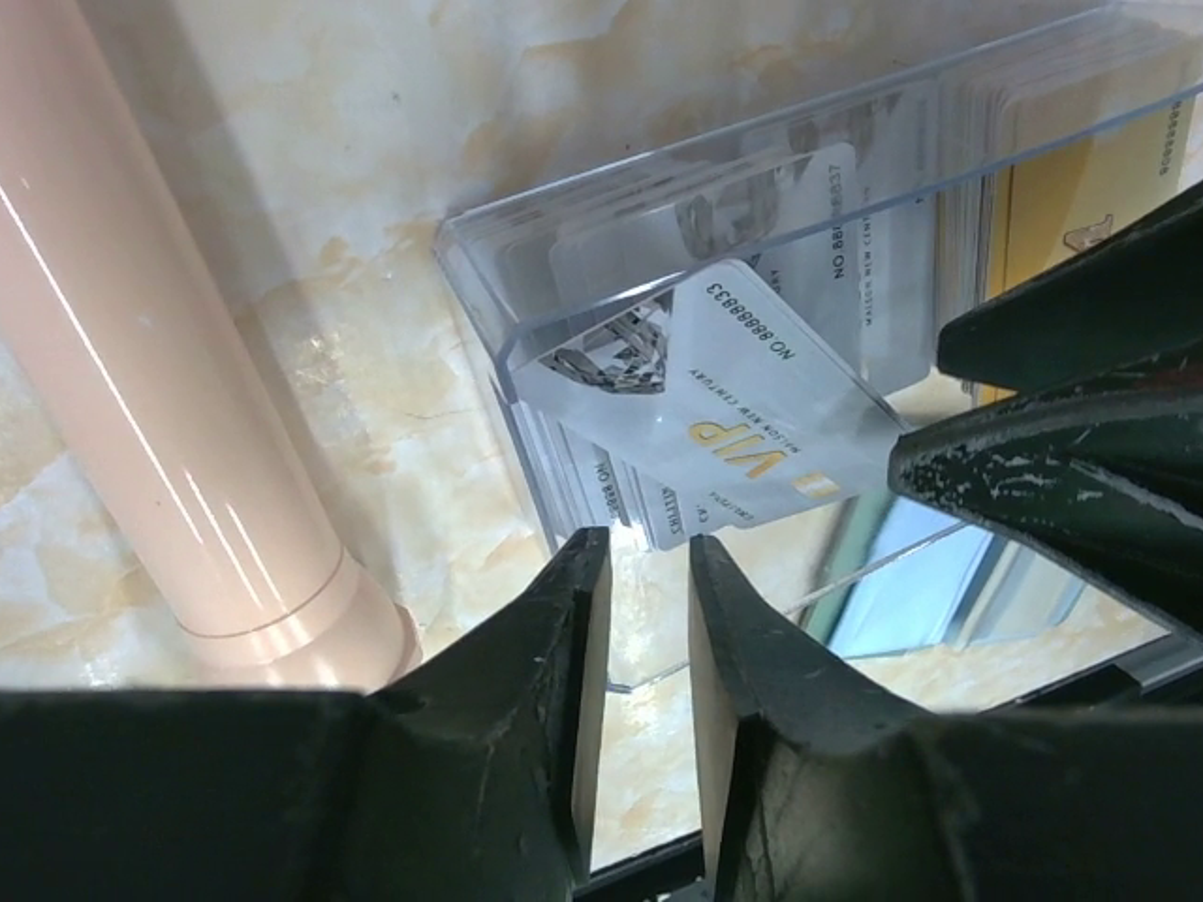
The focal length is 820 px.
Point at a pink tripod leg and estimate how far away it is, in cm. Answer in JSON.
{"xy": [115, 318], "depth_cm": 12.9}
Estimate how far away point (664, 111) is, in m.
0.182
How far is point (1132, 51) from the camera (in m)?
0.184
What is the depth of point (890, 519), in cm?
27.9
